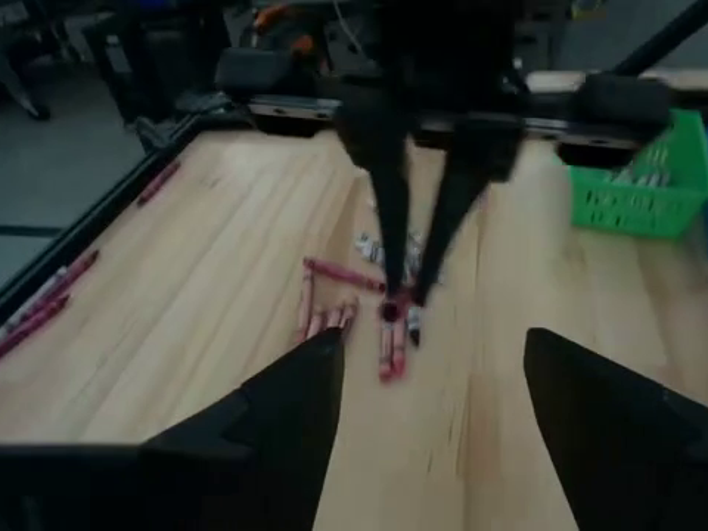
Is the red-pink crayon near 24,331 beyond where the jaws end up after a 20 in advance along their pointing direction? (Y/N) N
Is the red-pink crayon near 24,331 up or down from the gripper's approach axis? Move down.
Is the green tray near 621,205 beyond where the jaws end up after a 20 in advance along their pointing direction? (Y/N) N
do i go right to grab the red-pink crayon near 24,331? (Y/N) N
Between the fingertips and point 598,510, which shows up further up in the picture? In the picture, the fingertips appear further up.
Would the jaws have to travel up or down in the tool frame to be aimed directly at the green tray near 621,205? The gripper should go down.
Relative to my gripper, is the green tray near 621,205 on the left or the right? Right, judging by the image.
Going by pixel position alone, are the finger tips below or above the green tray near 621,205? The finger tips appear below the green tray near 621,205 in the picture.
